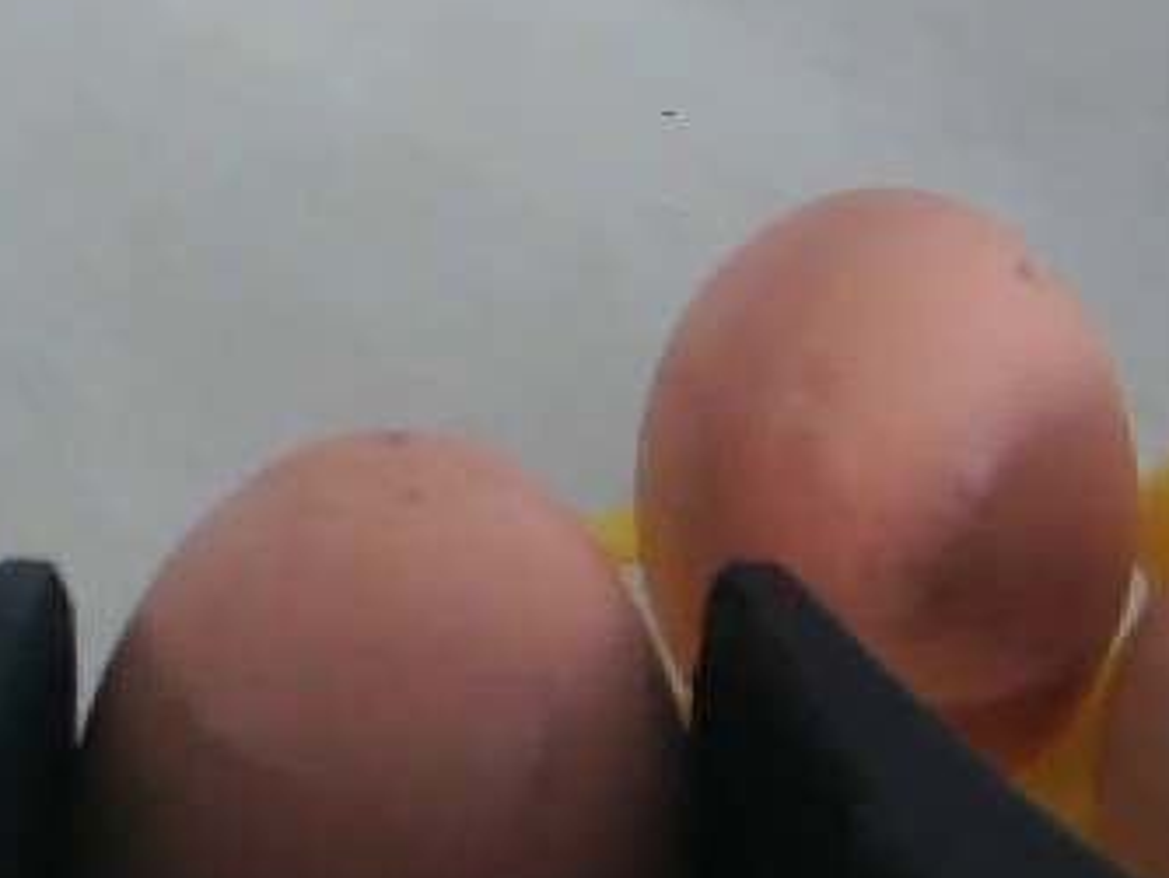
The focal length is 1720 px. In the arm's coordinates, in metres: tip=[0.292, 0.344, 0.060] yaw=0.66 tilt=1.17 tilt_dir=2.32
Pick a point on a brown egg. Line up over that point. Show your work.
Brown egg: pixel (376, 830)
Where the gripper would land: (396, 686)
Gap right in the picture ≈ 0.002 m
Gap up in the picture ≈ -0.018 m
Picture right, in the arm's axes = (cos(yaw), sin(yaw)) = (cos(0.66), sin(0.66)) = (0.790, 0.613)
Picture up, in the arm's axes = (-sin(yaw), cos(yaw)) = (-0.613, 0.790)
Move = gap right × picture right + gap up × picture up = 0.002 × (0.790, 0.613) + (-0.018) × (-0.613, 0.790) = (0.013, -0.013) m
Goal = tip + move = (0.292, 0.344) + (0.013, -0.013) = (0.305, 0.331) m
Length of the move = √(0.013² + (-0.013)²) = 0.018 m
Lined up already (within 0.02 m)? 0.018 < 0.02, so yes
